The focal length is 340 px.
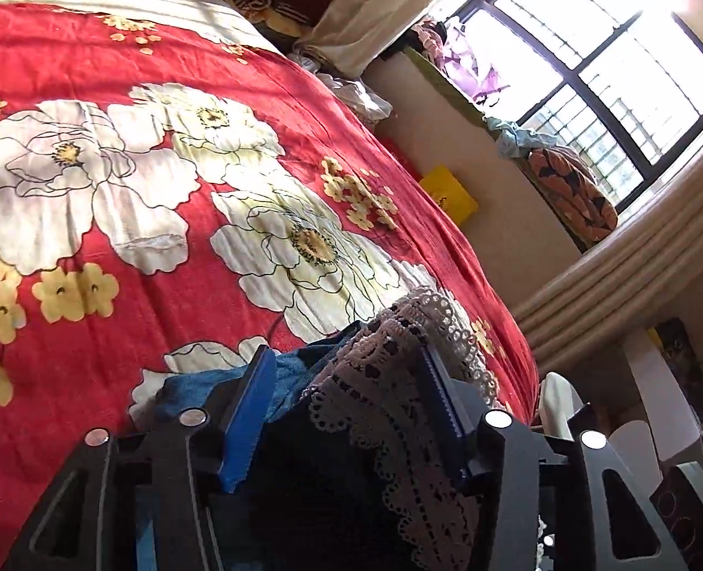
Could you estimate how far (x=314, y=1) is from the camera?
4.033 ft

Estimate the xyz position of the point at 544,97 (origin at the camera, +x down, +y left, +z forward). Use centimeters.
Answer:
(-126.2, -133.0, 177.0)

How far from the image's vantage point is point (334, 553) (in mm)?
109

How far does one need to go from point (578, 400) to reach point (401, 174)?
774 mm

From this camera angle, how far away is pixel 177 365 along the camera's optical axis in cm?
13.7

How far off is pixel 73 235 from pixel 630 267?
163.5 cm

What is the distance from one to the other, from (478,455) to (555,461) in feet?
0.068

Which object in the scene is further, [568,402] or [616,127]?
[616,127]

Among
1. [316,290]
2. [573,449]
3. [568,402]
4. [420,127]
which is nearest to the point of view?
[573,449]

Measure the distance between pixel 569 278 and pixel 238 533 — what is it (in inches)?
60.55

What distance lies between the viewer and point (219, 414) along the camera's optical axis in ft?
0.255

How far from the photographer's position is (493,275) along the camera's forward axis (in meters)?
1.568

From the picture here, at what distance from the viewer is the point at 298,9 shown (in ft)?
3.992

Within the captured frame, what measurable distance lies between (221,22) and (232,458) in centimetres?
81.7

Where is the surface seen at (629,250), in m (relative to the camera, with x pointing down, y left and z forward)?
(-0.136, -1.189, 1.077)

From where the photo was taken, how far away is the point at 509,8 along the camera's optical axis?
65.52 inches

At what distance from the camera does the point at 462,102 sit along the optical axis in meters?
1.483

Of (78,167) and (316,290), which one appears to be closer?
(78,167)

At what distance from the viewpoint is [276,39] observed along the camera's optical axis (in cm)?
124.2

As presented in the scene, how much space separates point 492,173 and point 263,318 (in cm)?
159.4

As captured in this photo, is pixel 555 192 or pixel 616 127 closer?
pixel 555 192

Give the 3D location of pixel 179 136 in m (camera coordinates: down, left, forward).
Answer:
(-0.114, 0.133, 0.219)

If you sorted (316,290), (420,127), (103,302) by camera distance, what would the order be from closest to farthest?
(103,302) < (316,290) < (420,127)
